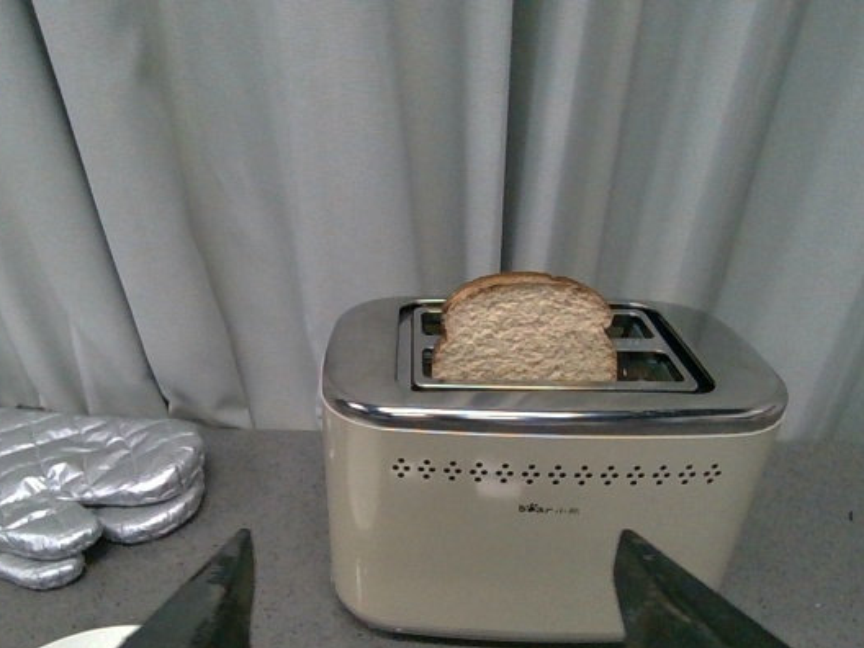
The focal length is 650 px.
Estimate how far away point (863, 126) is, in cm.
48.8
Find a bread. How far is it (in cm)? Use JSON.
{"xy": [522, 331], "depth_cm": 35.4}
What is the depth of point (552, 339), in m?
0.354
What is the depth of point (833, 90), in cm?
49.0
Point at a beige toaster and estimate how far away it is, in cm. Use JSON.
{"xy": [550, 490], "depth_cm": 34.0}
